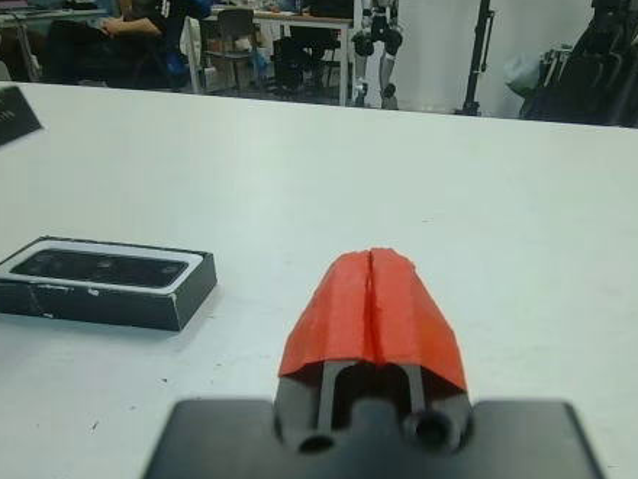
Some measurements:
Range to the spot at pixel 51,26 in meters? Close to 2.415 metres.
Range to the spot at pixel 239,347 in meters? Close to 0.214 metres.
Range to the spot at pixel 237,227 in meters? Close to 0.330 metres.
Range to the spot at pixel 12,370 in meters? Close to 0.204 metres.
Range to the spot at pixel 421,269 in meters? Close to 0.276 metres.
